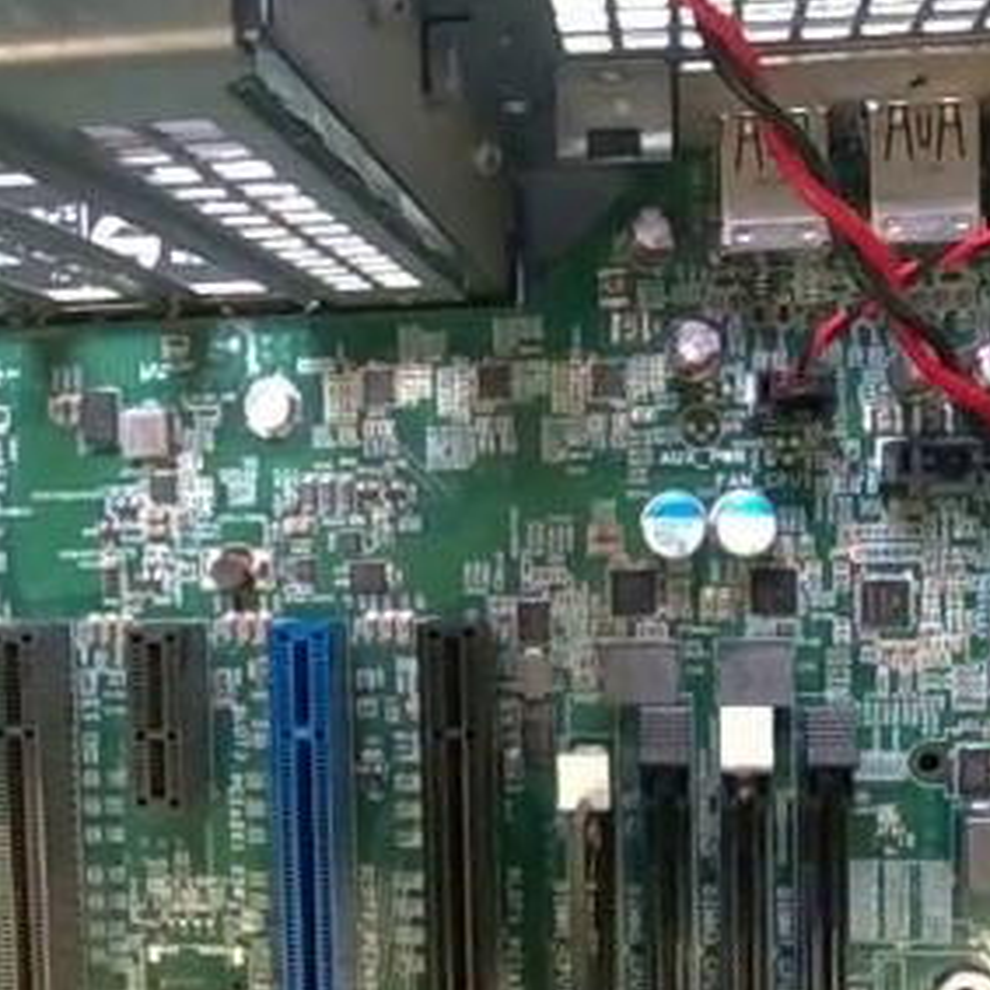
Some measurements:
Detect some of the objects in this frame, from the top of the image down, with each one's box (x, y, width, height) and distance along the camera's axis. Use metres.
1. silver cylindrical capacitor: [668, 318, 56, 67]; 0.174 m
2. black expansion slot: [126, 623, 84, 189]; 0.188 m

